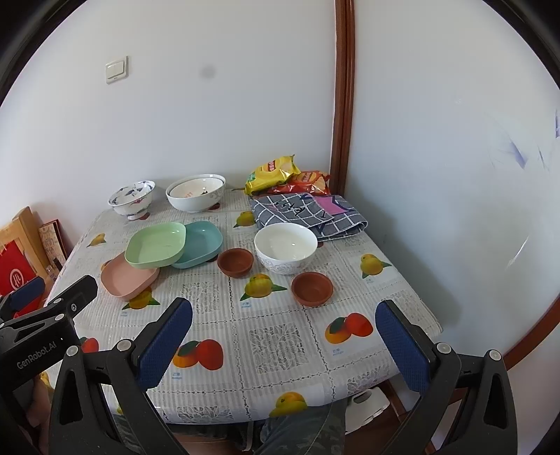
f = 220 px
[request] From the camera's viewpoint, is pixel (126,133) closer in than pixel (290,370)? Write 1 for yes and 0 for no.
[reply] 0
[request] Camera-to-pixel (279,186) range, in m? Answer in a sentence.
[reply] I'd estimate 0.671 m.
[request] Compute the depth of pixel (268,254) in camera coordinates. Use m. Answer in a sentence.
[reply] That's 0.430 m.
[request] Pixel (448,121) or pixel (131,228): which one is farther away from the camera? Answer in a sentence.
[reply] Pixel (131,228) is farther.
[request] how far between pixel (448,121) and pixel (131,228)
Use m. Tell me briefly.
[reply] Best guess: 0.889 m.
